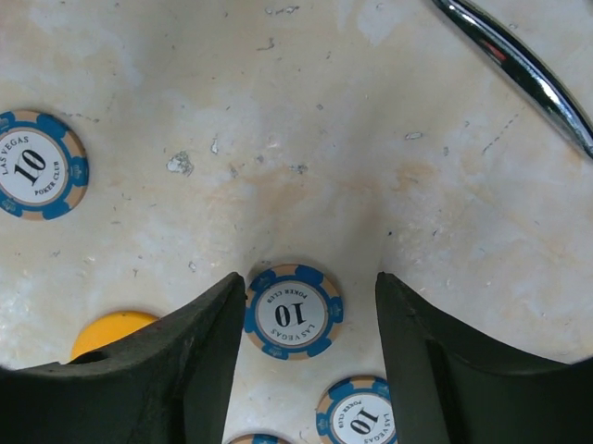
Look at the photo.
Input: Depth reading at the spot at (x=139, y=362) (centimetres)? No need to be exact.
Output: Maybe 7cm.
Input: how far away is the spot at (x=48, y=341) from the camera in this shot
(in centimetres) No need to be exact.
Output: It's roughly 17cm from the lens.
Input: Depth of the spot at (x=85, y=128) from the viewer (centimetres)? No need to be exact.
Output: The spot at (x=85, y=128) sits about 15cm away.
Input: How far is the spot at (x=337, y=224) from me, looking through this camera (centimetres)? No need to be exact.
Output: Close to 15cm.
Input: What's the straight distance from the spot at (x=139, y=362) over to the spot at (x=85, y=128) (centimetres)? No need to be exact.
Output: I'd say 11cm.
